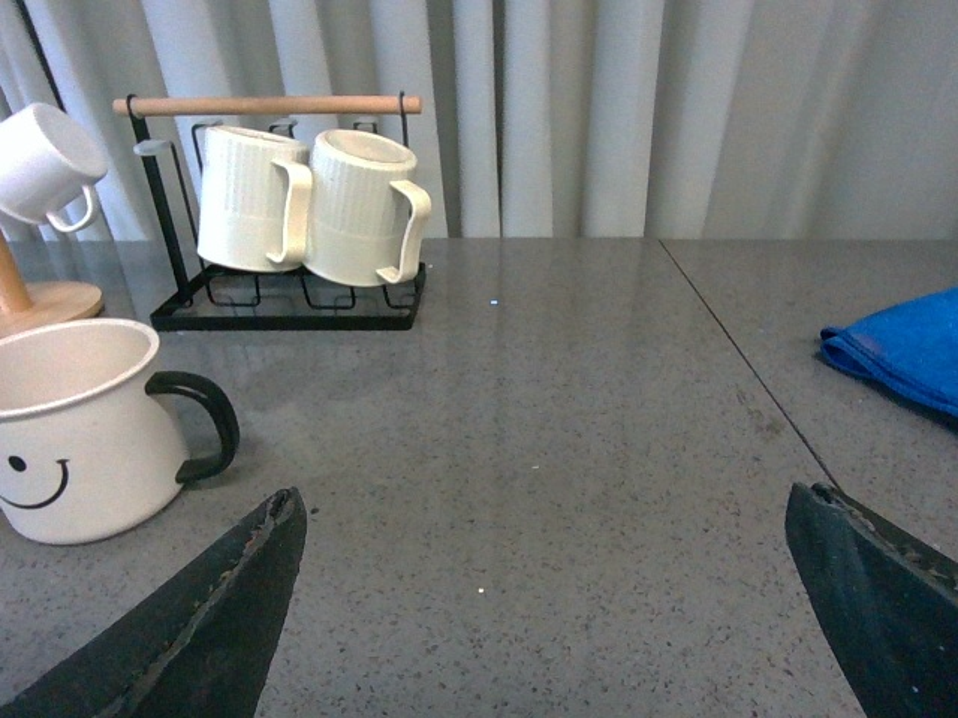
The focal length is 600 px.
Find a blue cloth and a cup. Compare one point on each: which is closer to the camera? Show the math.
Blue cloth: pixel (903, 347), depth ≈ 42.3 cm
Cup: pixel (95, 455), depth ≈ 27.6 cm
Depths: 27.6 < 42.3
Closer to the camera: cup
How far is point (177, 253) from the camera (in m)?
0.54
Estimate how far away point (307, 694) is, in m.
0.23
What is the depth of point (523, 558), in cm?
29.2
